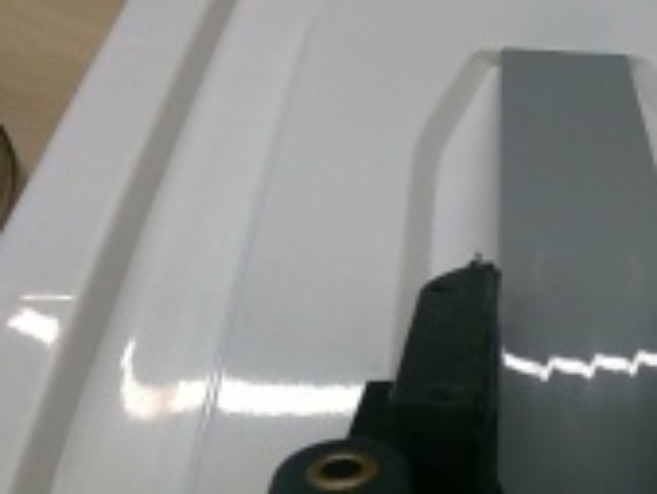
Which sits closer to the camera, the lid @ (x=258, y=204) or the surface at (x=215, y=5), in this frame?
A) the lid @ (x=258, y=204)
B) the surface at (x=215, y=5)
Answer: A)
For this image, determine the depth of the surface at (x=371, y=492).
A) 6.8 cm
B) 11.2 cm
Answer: A)
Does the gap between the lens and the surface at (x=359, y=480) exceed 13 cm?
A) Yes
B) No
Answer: B)
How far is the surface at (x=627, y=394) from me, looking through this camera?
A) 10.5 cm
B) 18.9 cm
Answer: A)
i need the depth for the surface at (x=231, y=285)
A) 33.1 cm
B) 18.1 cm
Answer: B)
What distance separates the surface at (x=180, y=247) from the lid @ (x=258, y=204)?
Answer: 1.9 cm
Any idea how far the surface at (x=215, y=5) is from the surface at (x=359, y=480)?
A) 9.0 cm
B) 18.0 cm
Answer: B)
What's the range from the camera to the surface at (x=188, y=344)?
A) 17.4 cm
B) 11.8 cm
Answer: A)
